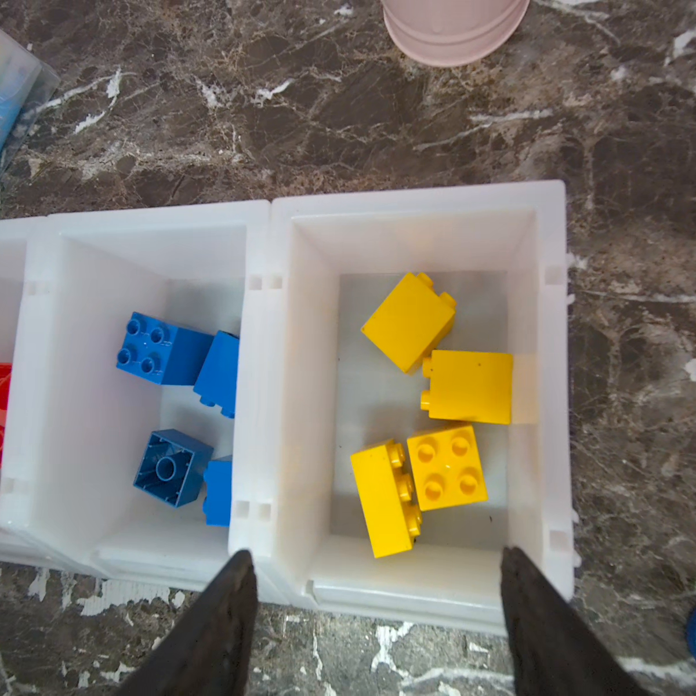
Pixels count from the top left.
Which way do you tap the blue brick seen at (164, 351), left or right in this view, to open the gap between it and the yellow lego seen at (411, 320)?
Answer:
Left
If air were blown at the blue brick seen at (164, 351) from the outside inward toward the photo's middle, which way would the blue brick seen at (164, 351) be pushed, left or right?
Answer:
Right
